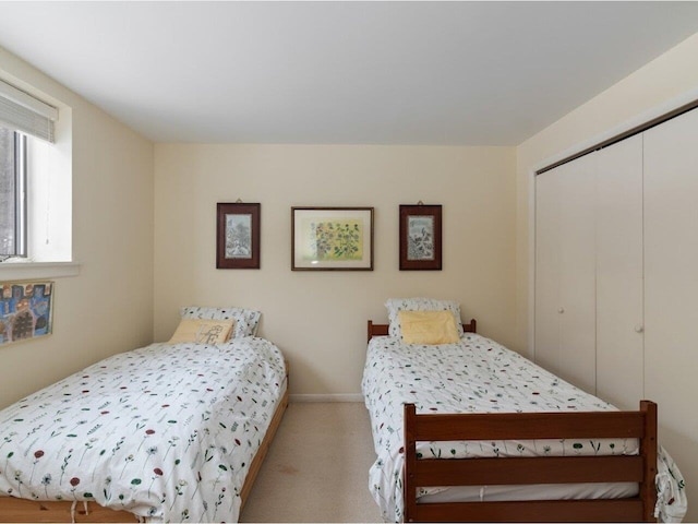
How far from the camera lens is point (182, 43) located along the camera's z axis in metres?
1.66

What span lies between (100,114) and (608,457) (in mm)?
3592

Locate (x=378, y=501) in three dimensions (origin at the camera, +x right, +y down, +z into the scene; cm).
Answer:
(12, 96, 135)

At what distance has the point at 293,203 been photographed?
10.5 ft

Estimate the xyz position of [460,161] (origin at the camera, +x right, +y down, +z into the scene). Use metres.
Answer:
(1.07, -0.96, 3.23)

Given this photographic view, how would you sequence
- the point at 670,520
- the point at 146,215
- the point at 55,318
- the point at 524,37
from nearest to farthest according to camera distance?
the point at 670,520, the point at 524,37, the point at 55,318, the point at 146,215

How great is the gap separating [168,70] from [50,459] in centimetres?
194

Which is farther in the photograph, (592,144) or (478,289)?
(478,289)

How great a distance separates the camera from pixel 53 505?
4.23 feet

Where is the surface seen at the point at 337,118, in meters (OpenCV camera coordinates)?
(-0.09, -1.09, 2.58)

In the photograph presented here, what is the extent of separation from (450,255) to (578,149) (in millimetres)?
1294

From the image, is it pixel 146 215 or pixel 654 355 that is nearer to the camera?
pixel 654 355

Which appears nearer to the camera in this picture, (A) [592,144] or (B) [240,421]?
(B) [240,421]

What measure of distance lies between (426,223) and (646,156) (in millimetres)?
1618

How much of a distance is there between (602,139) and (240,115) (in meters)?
2.47

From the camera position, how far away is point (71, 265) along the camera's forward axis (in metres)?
2.19

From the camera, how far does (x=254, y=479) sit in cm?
198

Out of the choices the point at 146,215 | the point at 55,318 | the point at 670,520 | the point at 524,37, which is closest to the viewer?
the point at 670,520

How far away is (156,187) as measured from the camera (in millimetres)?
3201

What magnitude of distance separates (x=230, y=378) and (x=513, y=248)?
2727 mm

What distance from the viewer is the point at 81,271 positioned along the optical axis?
231 centimetres

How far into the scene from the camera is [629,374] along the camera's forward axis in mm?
1995

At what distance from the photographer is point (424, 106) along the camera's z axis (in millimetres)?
2369
